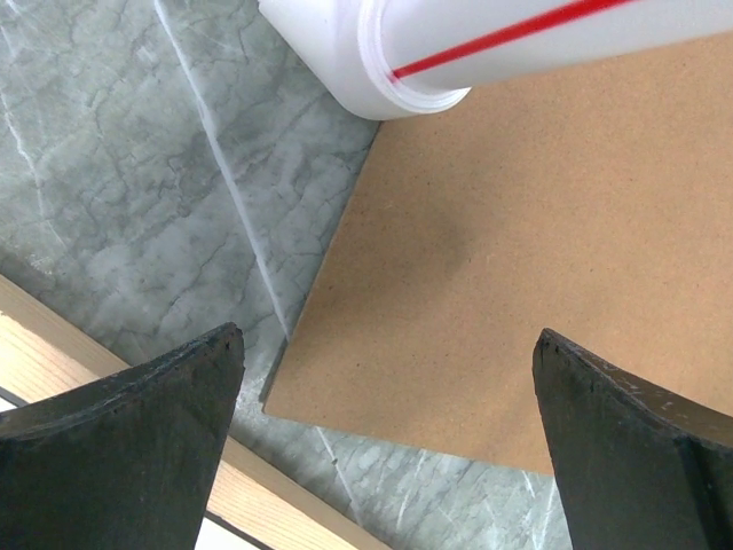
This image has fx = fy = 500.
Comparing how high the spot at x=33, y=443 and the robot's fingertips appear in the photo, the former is lower.
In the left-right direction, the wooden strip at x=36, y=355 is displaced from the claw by 0.09 metres to the left.
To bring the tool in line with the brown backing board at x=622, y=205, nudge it right.
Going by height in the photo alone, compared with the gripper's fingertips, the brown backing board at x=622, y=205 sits higher.
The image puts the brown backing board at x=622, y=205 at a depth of 0.22 metres.
